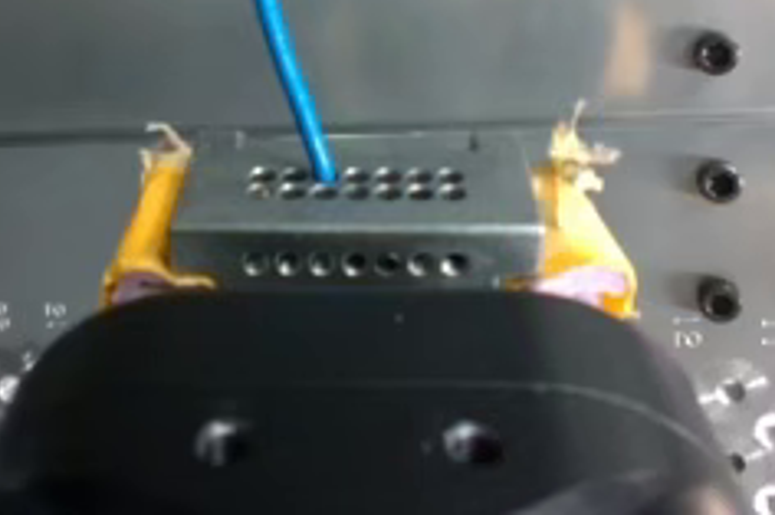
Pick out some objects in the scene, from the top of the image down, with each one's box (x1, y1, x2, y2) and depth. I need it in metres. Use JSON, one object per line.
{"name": "black socket screw", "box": [693, 33, 742, 75], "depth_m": 0.224}
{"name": "black socket screw", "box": [696, 161, 745, 203], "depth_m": 0.231}
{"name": "black socket screw", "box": [696, 276, 742, 321], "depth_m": 0.238}

